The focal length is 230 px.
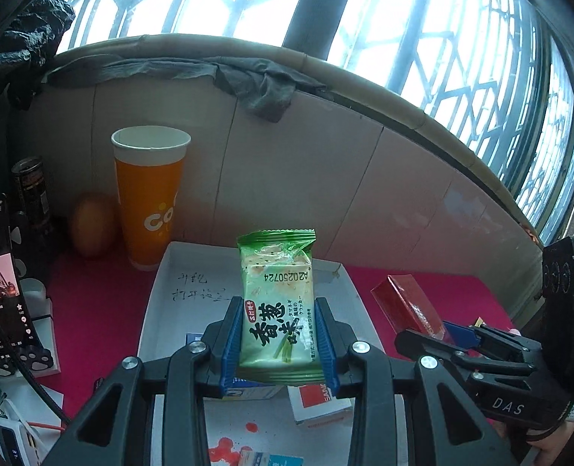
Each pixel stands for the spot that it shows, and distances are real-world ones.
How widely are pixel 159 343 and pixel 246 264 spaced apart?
157mm

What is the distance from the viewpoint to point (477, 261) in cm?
54.4

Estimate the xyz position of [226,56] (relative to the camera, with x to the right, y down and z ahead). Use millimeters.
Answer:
(-70, -214, 213)

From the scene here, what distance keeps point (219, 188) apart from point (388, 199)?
0.867 feet

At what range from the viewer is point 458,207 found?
0.395 metres

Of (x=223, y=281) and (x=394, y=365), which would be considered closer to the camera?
(x=394, y=365)

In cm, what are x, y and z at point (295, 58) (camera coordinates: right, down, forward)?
(1.2, -22.2, 23.3)

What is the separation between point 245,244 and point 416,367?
0.116 metres

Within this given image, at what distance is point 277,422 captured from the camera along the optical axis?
6.54 inches

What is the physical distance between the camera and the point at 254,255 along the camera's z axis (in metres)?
0.134

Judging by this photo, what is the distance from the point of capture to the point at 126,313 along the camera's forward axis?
20.1 cm

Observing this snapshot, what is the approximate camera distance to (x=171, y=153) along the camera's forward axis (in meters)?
0.185

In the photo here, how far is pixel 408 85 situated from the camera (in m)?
0.447

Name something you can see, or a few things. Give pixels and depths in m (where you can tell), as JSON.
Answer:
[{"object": "white tray", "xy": [158, 289], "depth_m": 0.215}, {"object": "dark can", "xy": [31, 191]}, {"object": "green snack packet", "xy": [276, 308], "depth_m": 0.111}, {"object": "orange paper cup", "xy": [150, 199], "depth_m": 0.200}]

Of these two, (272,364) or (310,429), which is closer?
(272,364)

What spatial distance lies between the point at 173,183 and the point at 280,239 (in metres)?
0.145

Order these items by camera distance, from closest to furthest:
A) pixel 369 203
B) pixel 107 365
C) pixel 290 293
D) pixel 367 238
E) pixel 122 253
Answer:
pixel 290 293, pixel 107 365, pixel 122 253, pixel 369 203, pixel 367 238

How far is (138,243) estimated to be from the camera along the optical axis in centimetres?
22.8
